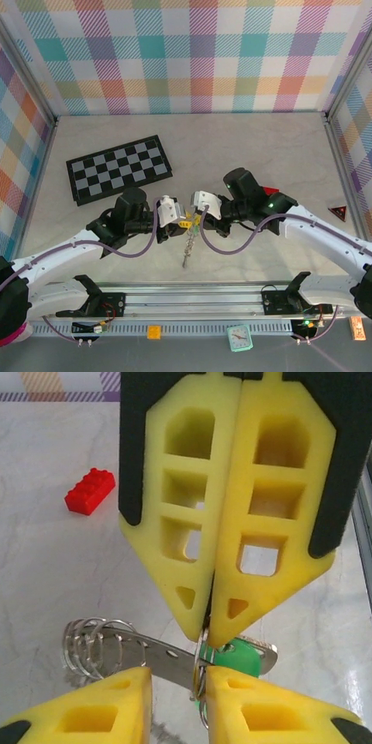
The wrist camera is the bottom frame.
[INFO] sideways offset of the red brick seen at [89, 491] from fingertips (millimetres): left by 103
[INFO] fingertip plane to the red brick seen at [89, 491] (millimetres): 328
